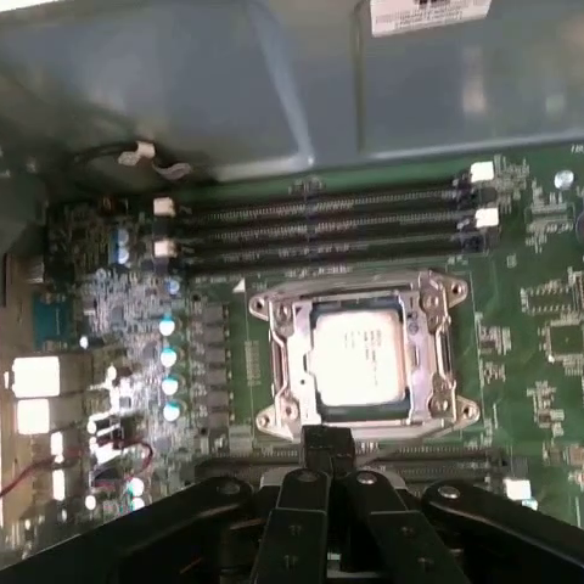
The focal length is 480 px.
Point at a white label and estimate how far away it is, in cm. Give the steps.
Pixel: (398, 18)
Edge pixels: (371, 18), (484, 18)
Span in the image = 484 − 371 = 113 px
Actual span ≈ 3.1 cm
Depth = focal length × actual span / span in the image = 480 × 3.1 / 113 = 13.2 cm
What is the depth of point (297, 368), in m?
0.226
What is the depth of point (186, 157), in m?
0.218
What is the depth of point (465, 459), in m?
0.213
